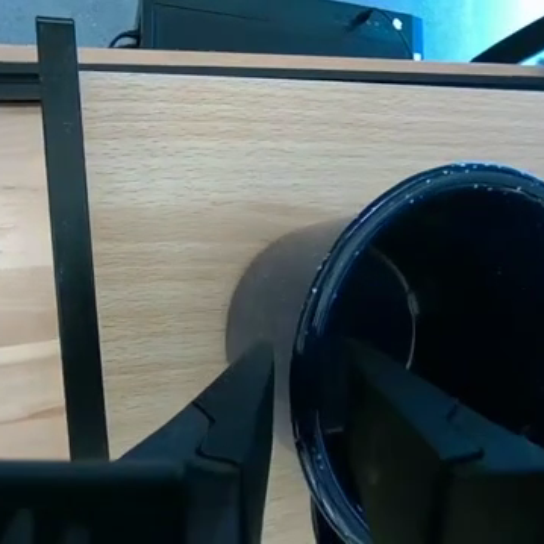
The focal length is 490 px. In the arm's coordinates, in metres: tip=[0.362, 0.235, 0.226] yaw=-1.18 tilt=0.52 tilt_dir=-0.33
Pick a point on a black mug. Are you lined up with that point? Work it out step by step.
Black mug: pixel (465, 278)
Going straight down, the gripper lands at: (202, 333)
Gap right in the image ≈ 0.078 m
Gap up in the image ≈ 0.021 m
Image right, in the arm's axes = (cos(yaw), sin(yaw)) = (cos(-1.18), sin(-1.18)) = (0.381, -0.925)
Image up, in the arm's axes = (-sin(yaw), cos(yaw)) = (0.925, 0.381)
Move = gap right · image right + gap up · image up = 0.078 · (0.381, -0.925) + 0.021 · (0.925, 0.381) = (0.049, -0.064) m
New position = tip + move = (0.362, 0.235) + (0.049, -0.064) = (0.411, 0.171) m
Length of the move = √(0.049² + (-0.064)²) = 0.081 m
Lined up (within 0.02 m)? 0.081 ≥ 0.02, so no
